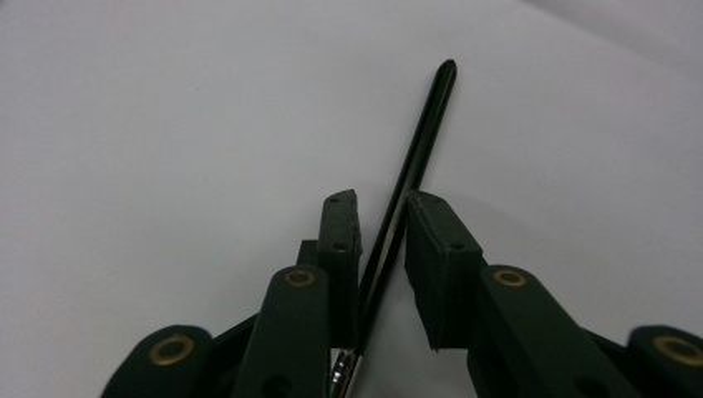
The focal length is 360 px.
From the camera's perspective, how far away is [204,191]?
11.8cm

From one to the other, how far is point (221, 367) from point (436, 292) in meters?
0.042

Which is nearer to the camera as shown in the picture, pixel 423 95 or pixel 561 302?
pixel 561 302

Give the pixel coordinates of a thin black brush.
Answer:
(407, 188)

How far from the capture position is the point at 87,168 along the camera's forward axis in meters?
0.121

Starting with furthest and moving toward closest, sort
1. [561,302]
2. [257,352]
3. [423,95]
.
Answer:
1. [423,95]
2. [561,302]
3. [257,352]

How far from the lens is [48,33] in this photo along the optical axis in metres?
0.139

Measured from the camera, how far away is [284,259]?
11.1 centimetres

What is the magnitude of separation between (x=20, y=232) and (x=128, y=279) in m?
0.040

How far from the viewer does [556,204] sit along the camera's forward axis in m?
0.115

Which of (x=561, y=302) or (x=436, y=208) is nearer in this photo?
(x=436, y=208)

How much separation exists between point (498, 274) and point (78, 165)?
134 millimetres

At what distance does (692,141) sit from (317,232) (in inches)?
5.11

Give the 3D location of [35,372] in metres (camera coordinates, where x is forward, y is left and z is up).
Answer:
(0.102, 0.089, -0.049)

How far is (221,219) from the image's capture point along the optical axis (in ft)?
0.378

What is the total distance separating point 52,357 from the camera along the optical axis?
10.3 cm

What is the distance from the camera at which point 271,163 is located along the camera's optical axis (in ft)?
0.397

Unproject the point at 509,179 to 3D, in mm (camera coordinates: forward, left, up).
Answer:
(118, -52, 6)
